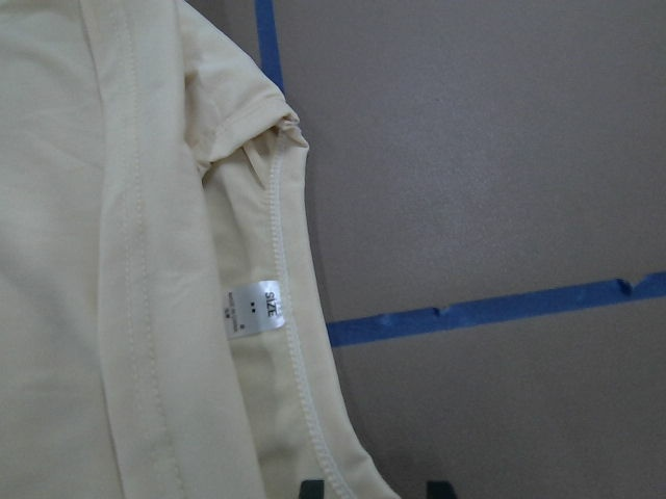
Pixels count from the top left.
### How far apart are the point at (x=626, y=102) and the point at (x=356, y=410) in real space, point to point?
About 7.5 inches apart.

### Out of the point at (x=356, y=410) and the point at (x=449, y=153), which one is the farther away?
The point at (x=449, y=153).

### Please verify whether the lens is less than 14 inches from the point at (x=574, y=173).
Yes

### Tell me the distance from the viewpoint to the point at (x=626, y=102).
That's 9.0 inches.

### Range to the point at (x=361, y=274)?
I'd estimate 7.8 inches.

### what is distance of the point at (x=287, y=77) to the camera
Somewhere near 9.7 inches.

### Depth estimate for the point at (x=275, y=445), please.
It's roughly 6.7 inches from the lens.

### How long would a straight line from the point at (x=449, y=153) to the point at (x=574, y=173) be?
approx 2.2 inches

